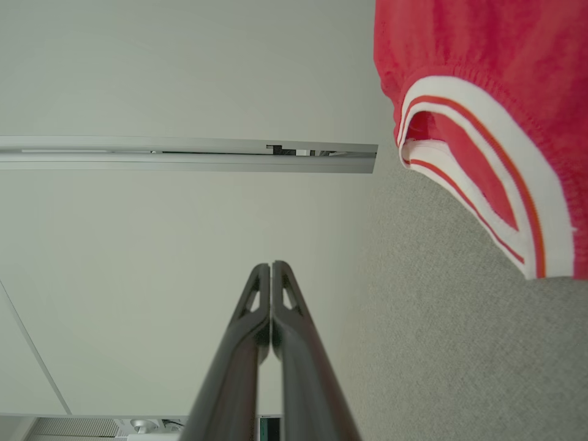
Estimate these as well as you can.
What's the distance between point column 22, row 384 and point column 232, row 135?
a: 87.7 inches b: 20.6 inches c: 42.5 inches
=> c
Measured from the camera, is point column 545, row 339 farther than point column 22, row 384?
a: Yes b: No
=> b
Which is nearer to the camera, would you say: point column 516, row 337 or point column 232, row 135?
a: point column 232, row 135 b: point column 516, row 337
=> b
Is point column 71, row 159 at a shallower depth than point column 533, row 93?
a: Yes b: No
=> b
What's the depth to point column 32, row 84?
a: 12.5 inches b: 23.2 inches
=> b
